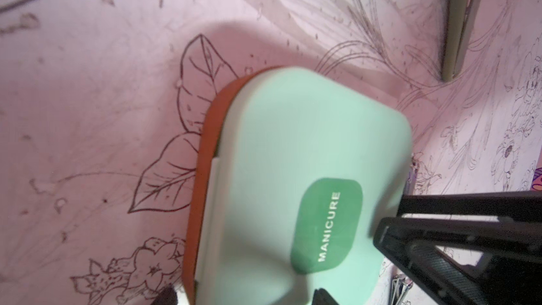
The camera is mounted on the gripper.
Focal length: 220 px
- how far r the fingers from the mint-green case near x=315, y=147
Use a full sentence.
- Distance from the claw tips to the mint-green case near x=315, y=147 is estimated at 68 millimetres.
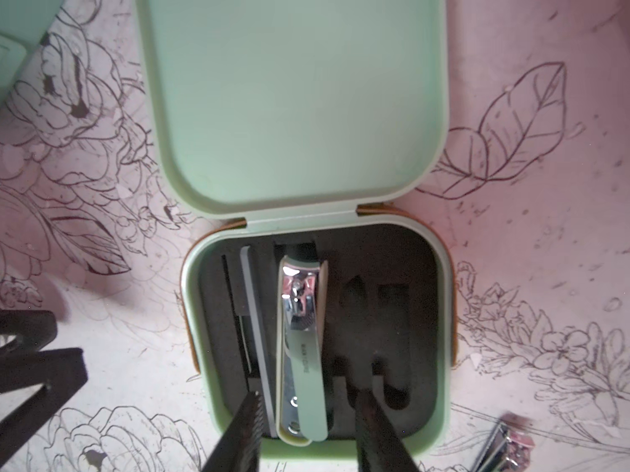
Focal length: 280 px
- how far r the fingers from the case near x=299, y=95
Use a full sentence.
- Distance from the claw tips to the case near x=299, y=95 is estimated at 102 millimetres.
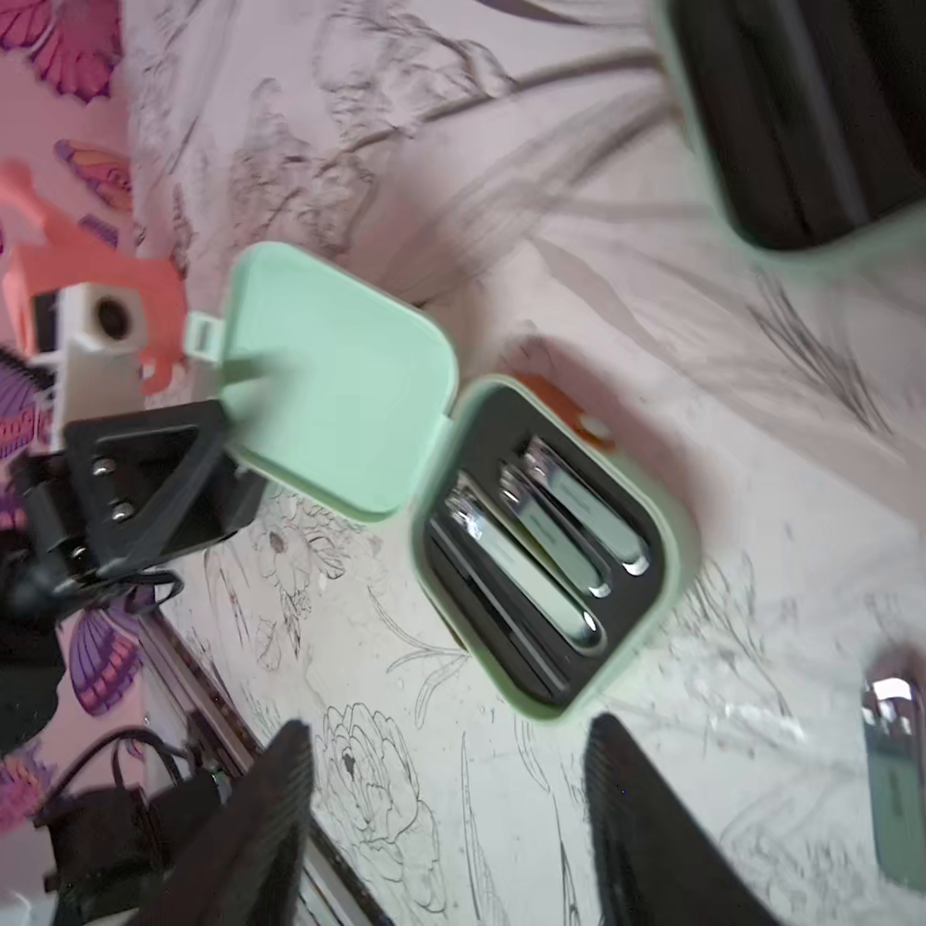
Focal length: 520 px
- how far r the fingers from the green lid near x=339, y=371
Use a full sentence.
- Distance from the claw tips to the green lid near x=339, y=371 is estimated at 173 millimetres.
